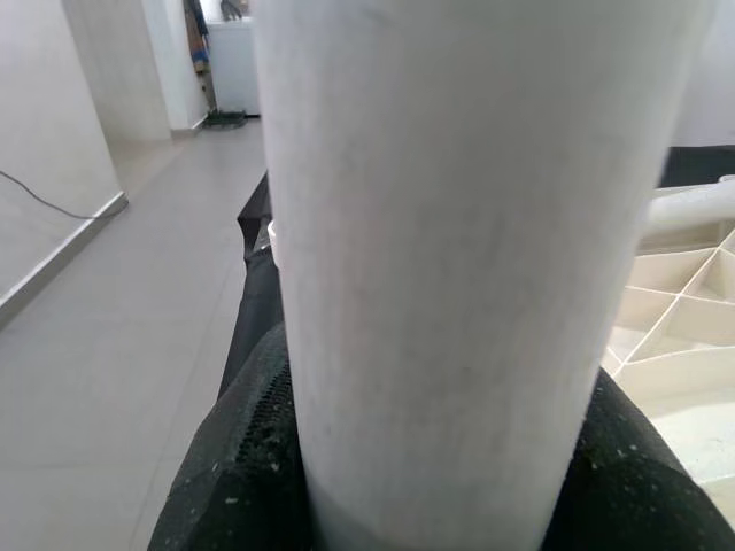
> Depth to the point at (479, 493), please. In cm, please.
5.5 cm
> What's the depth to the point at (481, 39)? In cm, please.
4.3 cm
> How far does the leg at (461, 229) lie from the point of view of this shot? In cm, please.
5.1 cm
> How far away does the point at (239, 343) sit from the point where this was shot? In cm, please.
32.4 cm
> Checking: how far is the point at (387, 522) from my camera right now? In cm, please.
5.7 cm
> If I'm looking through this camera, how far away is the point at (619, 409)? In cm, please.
6.7 cm
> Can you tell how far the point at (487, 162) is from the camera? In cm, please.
4.8 cm
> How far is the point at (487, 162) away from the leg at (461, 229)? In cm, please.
0.8 cm
